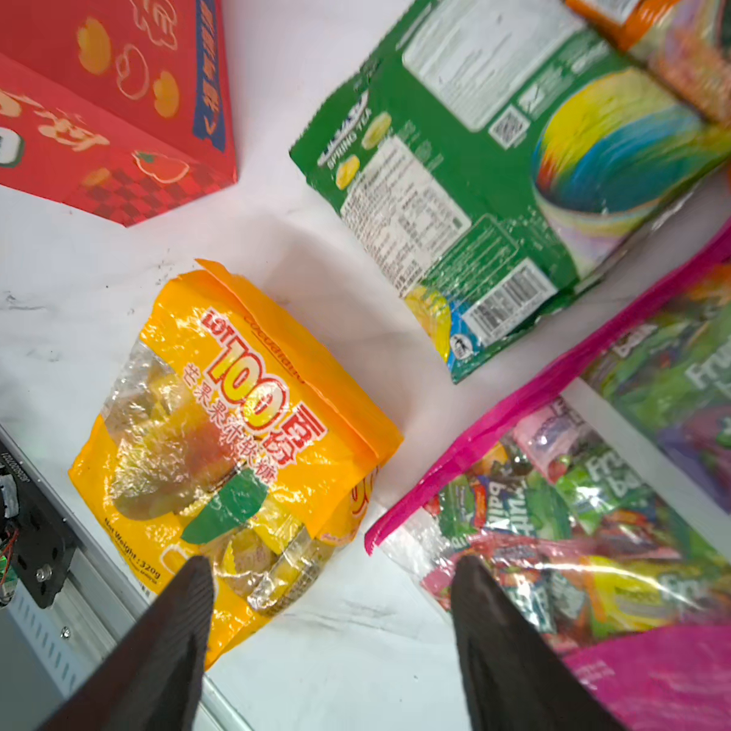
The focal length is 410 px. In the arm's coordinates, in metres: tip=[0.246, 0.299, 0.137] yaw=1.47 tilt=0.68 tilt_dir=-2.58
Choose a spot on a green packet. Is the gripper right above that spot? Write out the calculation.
Green packet: at (499, 148)
Going straight down, the gripper lands at: (435, 480)
Gap right in the picture ≈ 0.030 m
Gap up in the picture ≈ 0.138 m
Picture right, in the arm's axes = (cos(yaw), sin(yaw)) = (cos(1.47), sin(1.47)) = (0.101, 0.995)
Picture up, in the arm's axes = (-sin(yaw), cos(yaw)) = (-0.995, 0.101)
Move = gap right × picture right + gap up × picture up = 0.030 × (0.101, 0.995) + 0.138 × (-0.995, 0.101) = (-0.134, 0.044) m
New position = tip + move = (0.246, 0.299) + (-0.134, 0.044) = (0.112, 0.343) m
Distance to move = √((-0.134)² + 0.044²) = 0.141 m
Lined up (within 0.02 m)? 0.141 ≥ 0.02, so no
